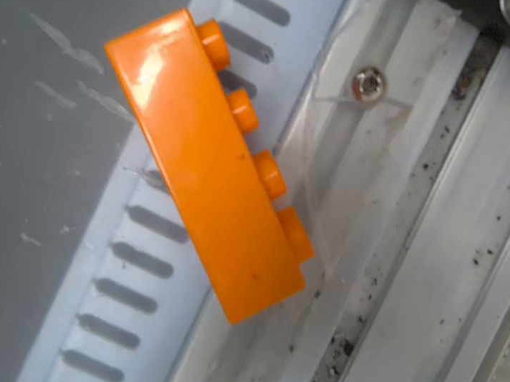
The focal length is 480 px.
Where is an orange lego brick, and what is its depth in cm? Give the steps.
Pixel: (226, 184)
Opposite edges: (154, 22), (280, 300)
Apparent span = √((280 − 154)² + (300 − 22)²) = 305 px
Actual span ≈ 6.4 cm
Depth = focal length × actual span / apparent span = 480 × 6.4 / 305 = 10.1 cm
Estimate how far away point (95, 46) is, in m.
0.14
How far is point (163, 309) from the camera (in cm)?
14.4
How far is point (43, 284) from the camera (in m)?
0.14
